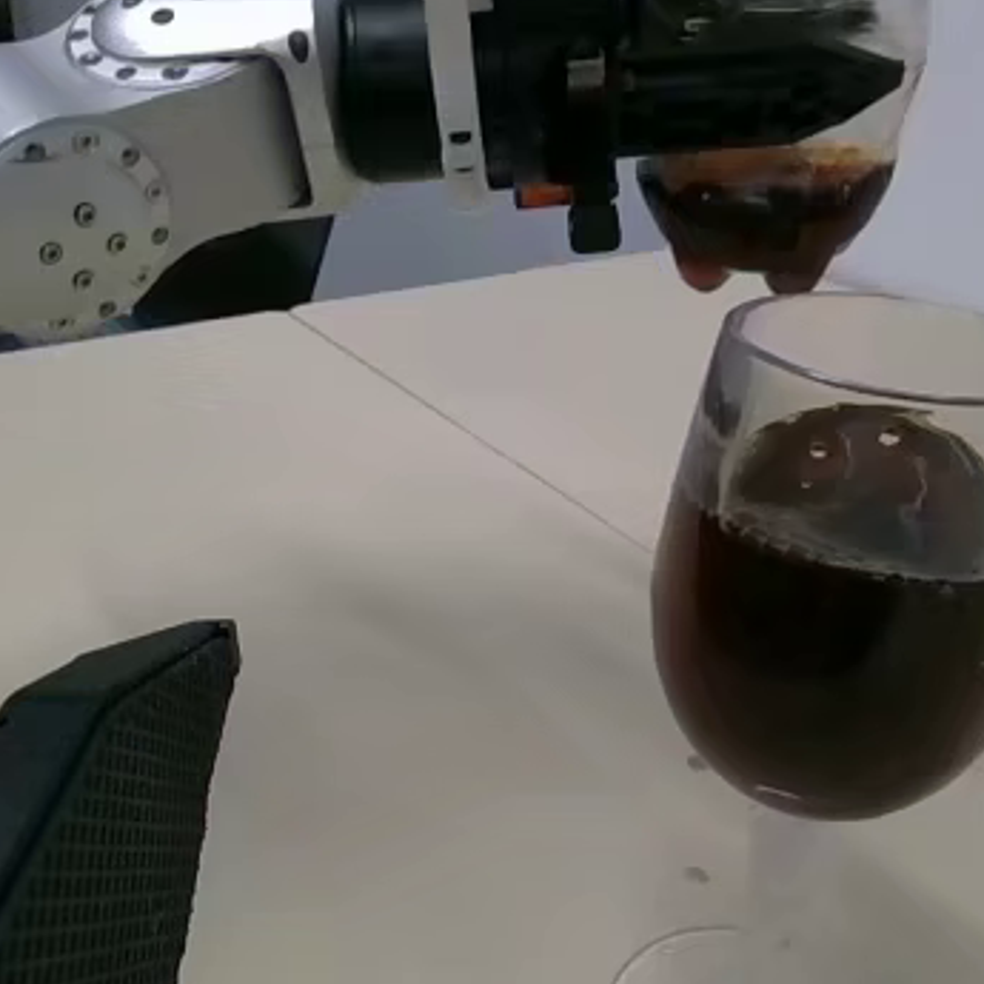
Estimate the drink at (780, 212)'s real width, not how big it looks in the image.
About 3.3cm.
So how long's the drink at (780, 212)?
It comes to about 5.6cm.
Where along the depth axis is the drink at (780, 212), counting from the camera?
Around 28.8cm.
